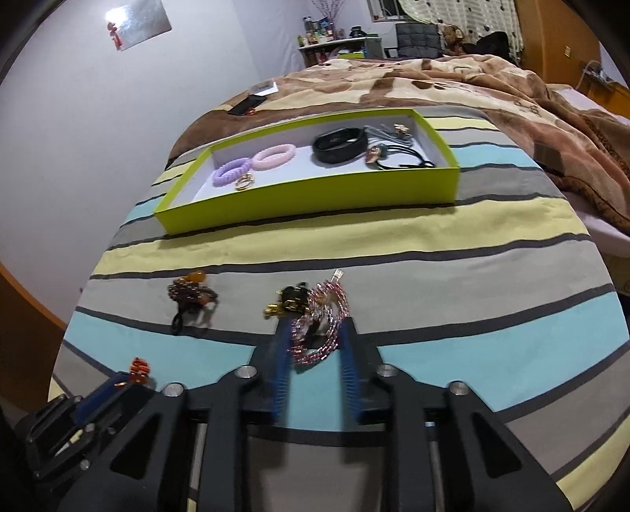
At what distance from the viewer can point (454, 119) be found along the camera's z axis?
261mm

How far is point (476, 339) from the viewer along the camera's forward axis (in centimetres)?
10.2

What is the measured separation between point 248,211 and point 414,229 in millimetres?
131

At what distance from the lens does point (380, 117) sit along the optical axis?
0.245 meters

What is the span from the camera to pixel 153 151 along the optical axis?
1146mm

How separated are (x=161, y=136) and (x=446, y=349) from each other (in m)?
1.690

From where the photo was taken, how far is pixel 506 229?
0.135 metres

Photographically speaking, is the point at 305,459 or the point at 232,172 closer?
the point at 305,459

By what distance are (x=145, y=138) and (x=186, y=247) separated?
56.97 inches

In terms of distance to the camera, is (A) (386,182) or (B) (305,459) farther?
(A) (386,182)

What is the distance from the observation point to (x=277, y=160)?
25.4 centimetres

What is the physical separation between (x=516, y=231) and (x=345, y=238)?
133 mm

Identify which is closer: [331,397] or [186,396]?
[186,396]

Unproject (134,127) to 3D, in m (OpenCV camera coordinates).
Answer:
(-1.059, -0.810, 0.968)

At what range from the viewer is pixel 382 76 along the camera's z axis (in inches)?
27.62

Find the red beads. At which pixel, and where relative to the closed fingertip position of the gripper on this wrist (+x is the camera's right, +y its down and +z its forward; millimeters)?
(138, 367), offset (-115, 31, -12)

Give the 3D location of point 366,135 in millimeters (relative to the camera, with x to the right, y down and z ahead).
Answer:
(57, -137, 228)

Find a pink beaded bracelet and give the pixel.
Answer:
[321, 327]

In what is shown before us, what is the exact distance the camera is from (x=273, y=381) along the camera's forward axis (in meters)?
0.076
